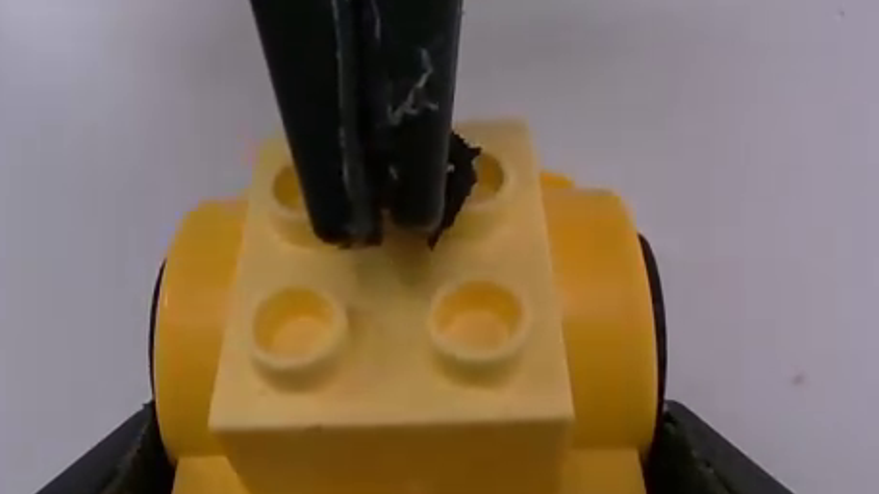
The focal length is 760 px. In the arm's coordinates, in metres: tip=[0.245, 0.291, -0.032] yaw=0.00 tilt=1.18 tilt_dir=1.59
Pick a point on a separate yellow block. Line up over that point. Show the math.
Separate yellow block: pixel (395, 371)
Spot straight below the gripper: (413, 450)
Gap right in the image ≈ 0.000 m
Gap up in the image ≈ -0.005 m (measured in the arm's xy plane; from this camera angle, the point appears above the landing spot)
Image right, in the arm's axes = (cos(yaw), sin(yaw)) = (cos(0.00), sin(0.00)) = (1.000, 0.000)
Image up, in the arm's axes = (-sin(yaw), cos(yaw)) = (0.000, 1.000)
Move = gap right · image right + gap up · image up = 0.000 · (1.000, 0.000) + (-0.005) · (0.000, 1.000) = (0.000, -0.005) m
Target = tip + move = (0.245, 0.291) + (0.000, -0.005) = (0.245, 0.286) m
Length of the move = √(0.000² + (-0.005)²) = 0.005 m
Lined up already (within 0.02 m)? 0.005 < 0.02, so yes
